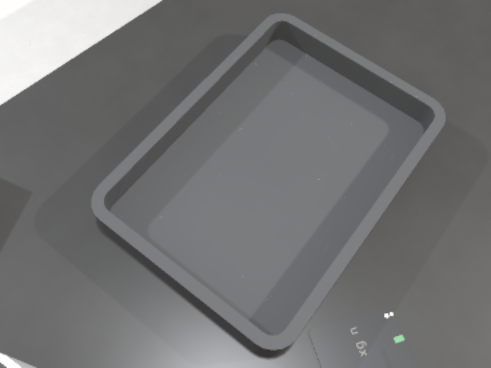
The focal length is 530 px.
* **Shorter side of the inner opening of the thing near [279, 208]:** 5 inches
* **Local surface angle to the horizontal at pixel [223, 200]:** 0 deg
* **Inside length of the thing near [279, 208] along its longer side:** 8 inches
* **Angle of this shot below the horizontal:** 64 deg
